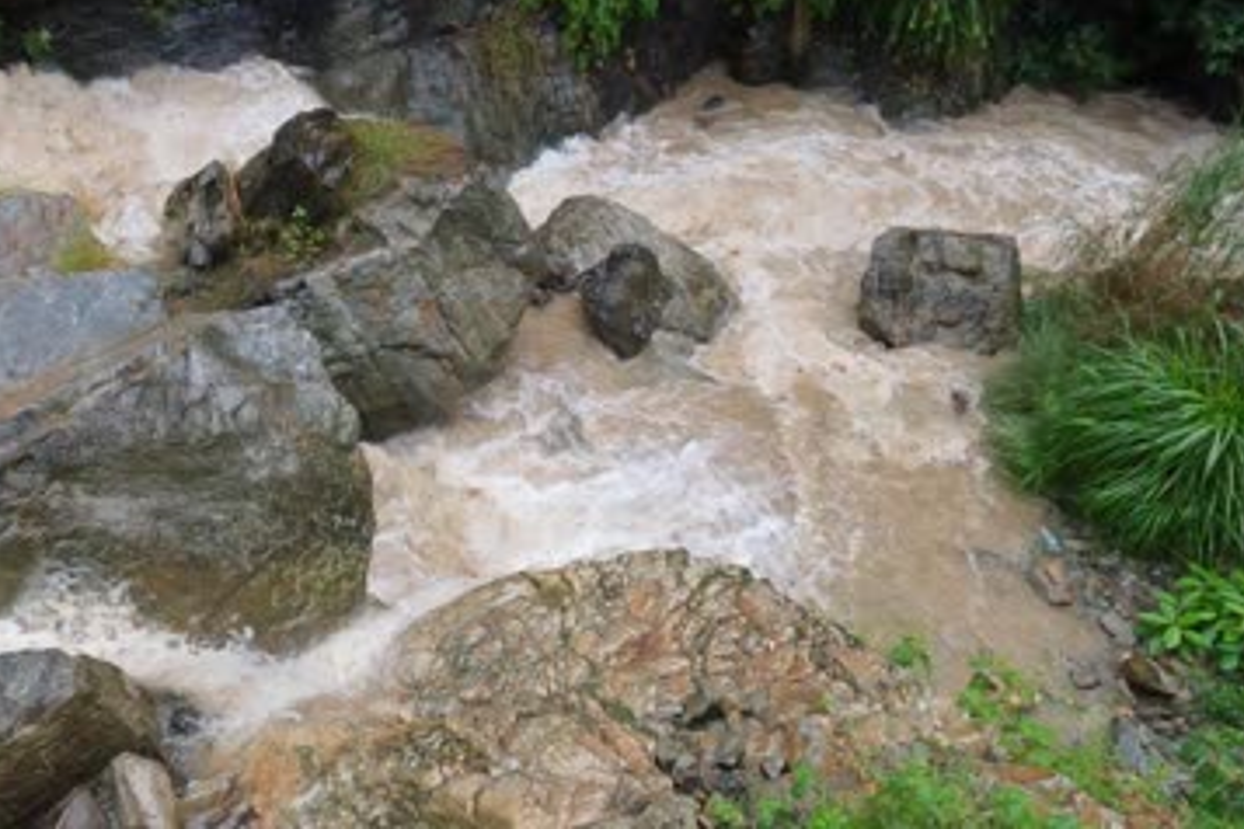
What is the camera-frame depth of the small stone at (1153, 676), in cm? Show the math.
Opposite edges: (1118, 663), (1187, 694)
Actual size parallel to the image plane ≈ 29.8 cm
Size in pixels = √((1187 - 1118)² + (694 - 663)²) = 76 px
Focal length ≈ 1220 px
Distance = focal length × actual size / size in pixels = 1220 × 29.8 / 76 = 478.4 cm
